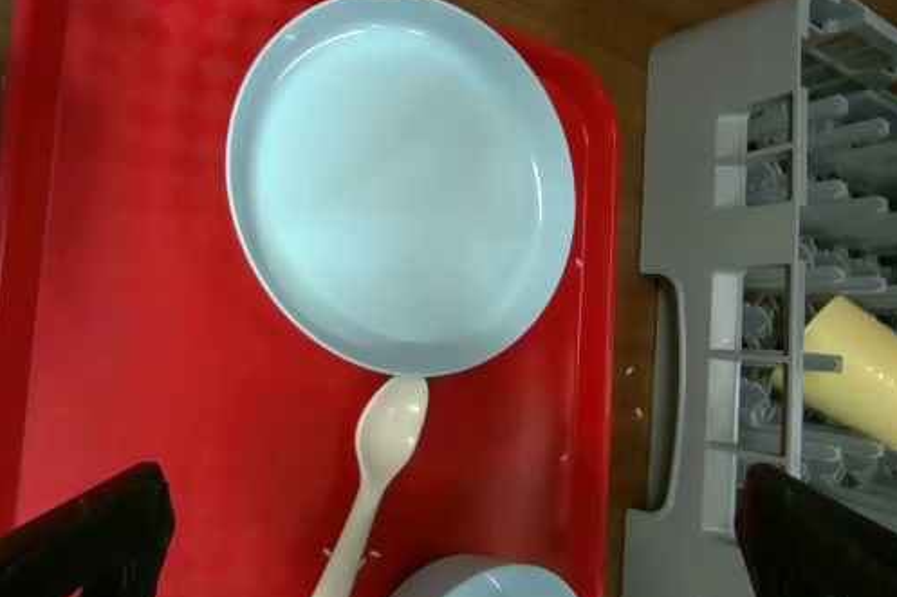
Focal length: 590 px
[request] sideways move needed to align with the light-blue bowl near [399, 177]?
[reply] 3.0 cm left
[request] how far the cup near [894, 392] from gripper fingers
[reply] 35.7 cm
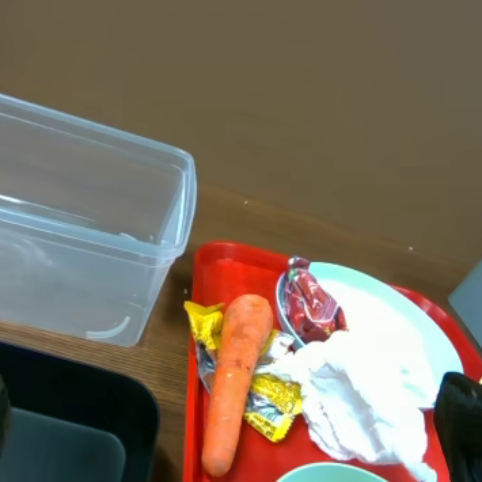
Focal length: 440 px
[request] sideways move needed to align with the carrot near [247, 323]?
[reply] 1.7 cm right
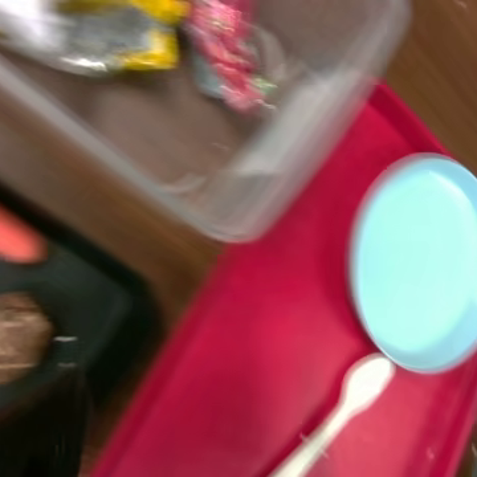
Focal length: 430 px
[request] sideways move needed to align with the light-blue plate near [427, 253]?
[reply] 11.3 cm right
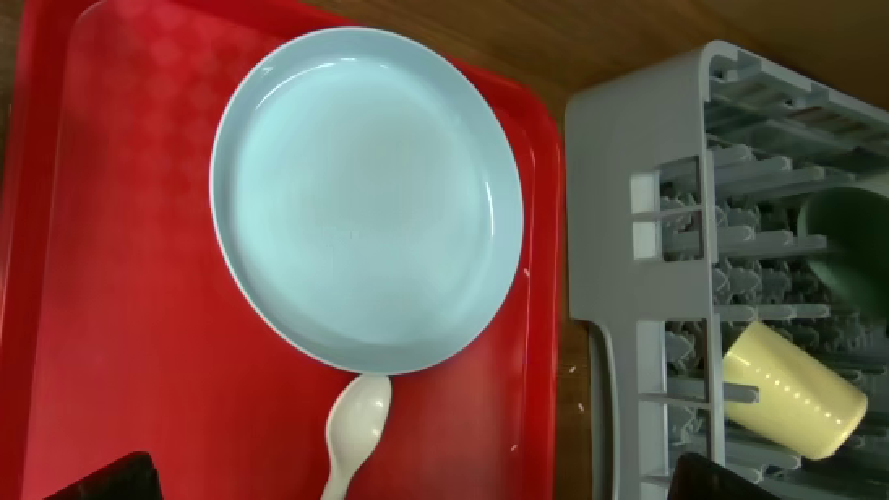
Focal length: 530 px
[request] sideways move needed to align with the white spoon near [359, 413]?
[reply] 3.1 cm left
